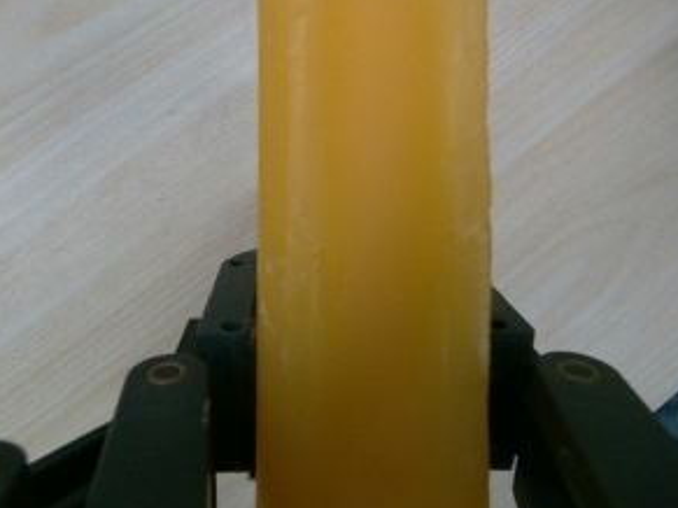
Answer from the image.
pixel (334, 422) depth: 3 inches.
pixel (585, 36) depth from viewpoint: 8 inches.
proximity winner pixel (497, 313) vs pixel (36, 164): Pixel (497, 313).
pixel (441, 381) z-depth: 3 inches.
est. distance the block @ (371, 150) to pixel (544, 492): 2 inches.
